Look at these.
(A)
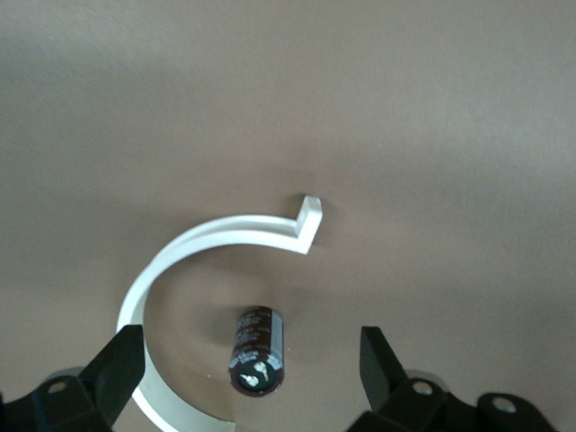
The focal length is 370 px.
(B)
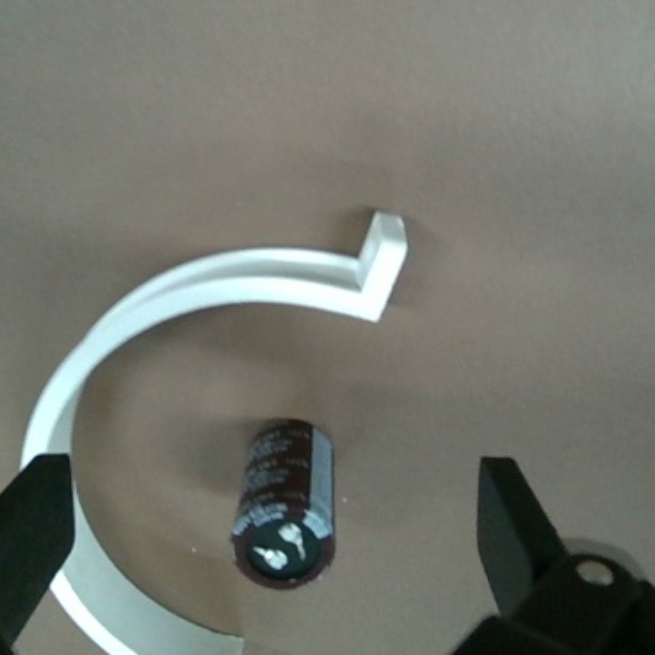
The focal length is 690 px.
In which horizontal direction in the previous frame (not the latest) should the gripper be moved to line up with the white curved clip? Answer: Left
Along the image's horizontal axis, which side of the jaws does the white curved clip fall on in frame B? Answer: Left
